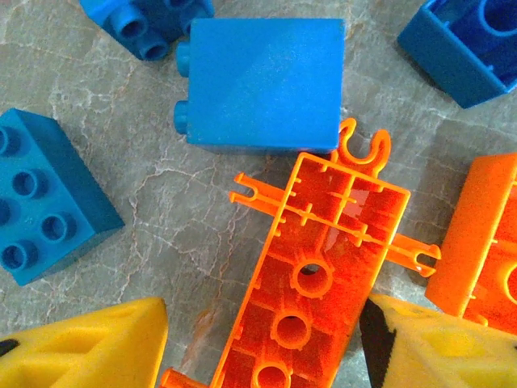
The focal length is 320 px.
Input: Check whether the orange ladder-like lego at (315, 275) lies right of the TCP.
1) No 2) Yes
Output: 2
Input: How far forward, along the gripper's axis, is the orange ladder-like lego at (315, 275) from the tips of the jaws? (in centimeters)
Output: 0.6 centimeters.
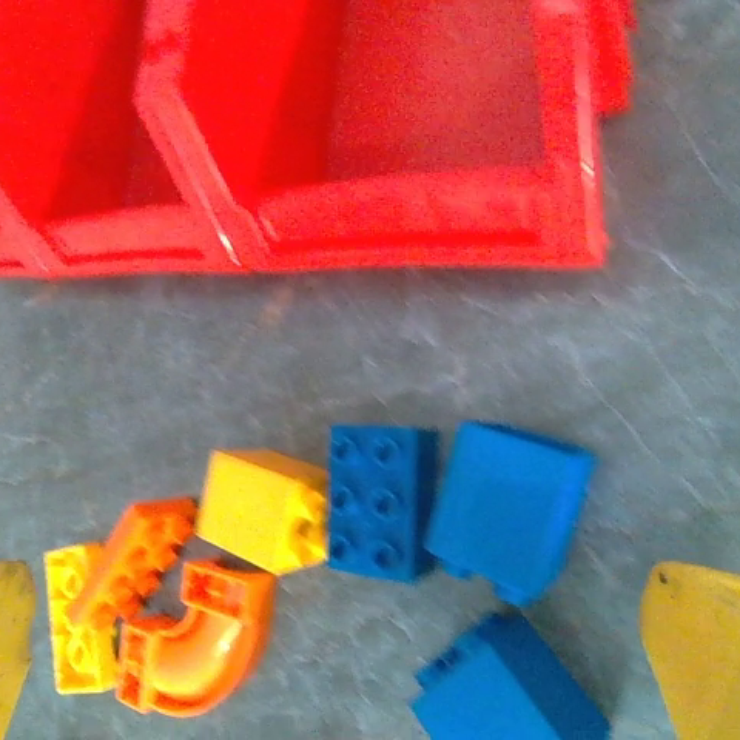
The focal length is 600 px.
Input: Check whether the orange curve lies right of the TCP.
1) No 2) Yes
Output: 1
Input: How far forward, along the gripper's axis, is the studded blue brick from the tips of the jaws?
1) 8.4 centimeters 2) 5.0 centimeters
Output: 1
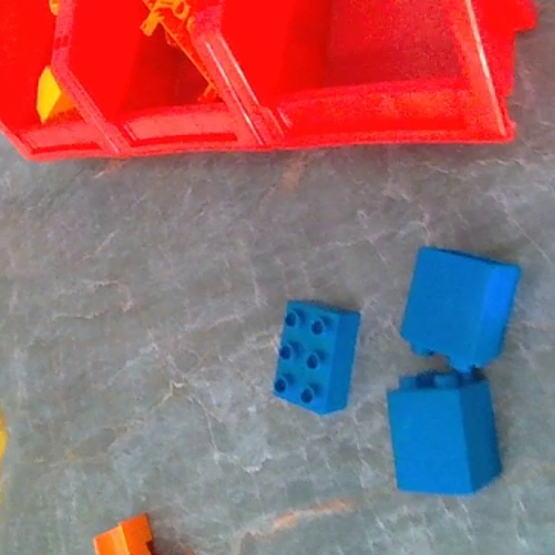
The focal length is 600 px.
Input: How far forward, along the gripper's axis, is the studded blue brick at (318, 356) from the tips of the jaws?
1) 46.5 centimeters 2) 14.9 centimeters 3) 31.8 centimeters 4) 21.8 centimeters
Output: 2
